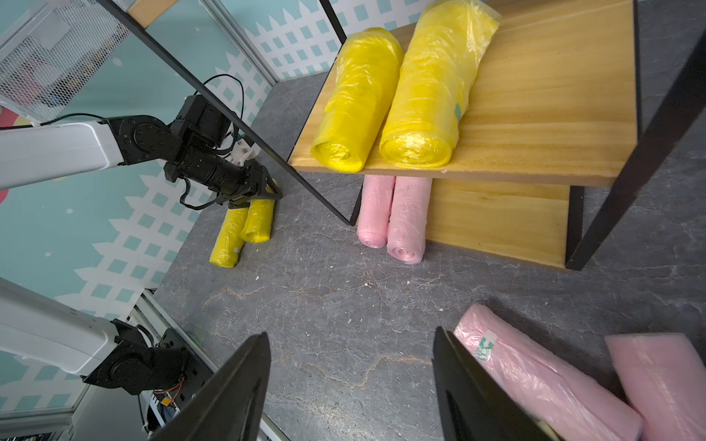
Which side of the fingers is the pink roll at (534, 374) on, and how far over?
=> right: 6.3 in
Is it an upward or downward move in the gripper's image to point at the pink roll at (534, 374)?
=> down
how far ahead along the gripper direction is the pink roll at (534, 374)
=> 2.8 in
